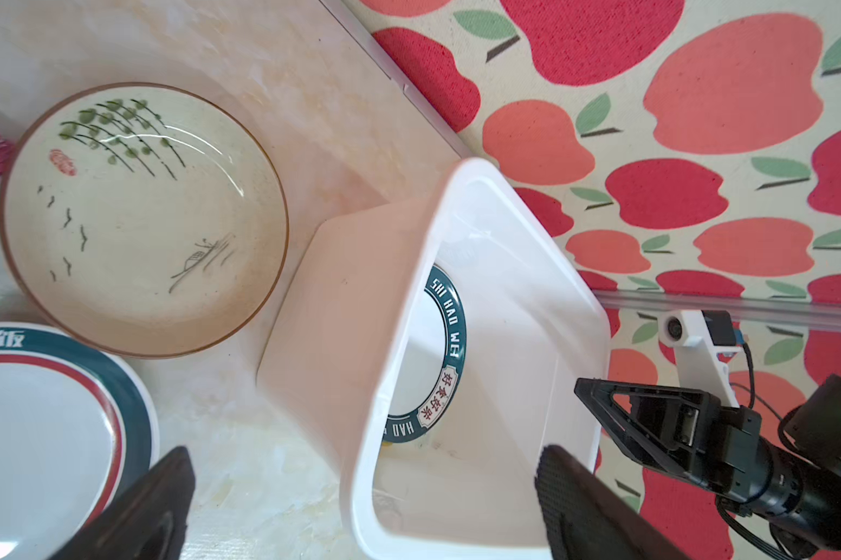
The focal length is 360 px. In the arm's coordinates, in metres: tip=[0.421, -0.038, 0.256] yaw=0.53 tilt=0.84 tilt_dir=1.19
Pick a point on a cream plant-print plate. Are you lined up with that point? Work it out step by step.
Cream plant-print plate: pixel (141, 218)
Spot straight below the gripper: (165, 332)
Error right in the image: about -0.014 m
Error up in the image: about 0.078 m
Image right, in the arm's axes = (cos(yaw), sin(yaw)) = (cos(0.53), sin(0.53)) = (0.863, 0.506)
Image up, in the arm's axes = (-sin(yaw), cos(yaw)) = (-0.506, 0.863)
Move = error right * image right + error up * image up = -0.014 * (0.863, 0.506) + 0.078 * (-0.506, 0.863) = (-0.052, 0.060) m
New position = tip + move = (0.421, -0.038) + (-0.052, 0.060) = (0.369, 0.022) m
Distance to move = sqrt((-0.052)^2 + 0.060^2) = 0.079 m
Lined up (within 0.02 m)? 0.079 >= 0.02, so no
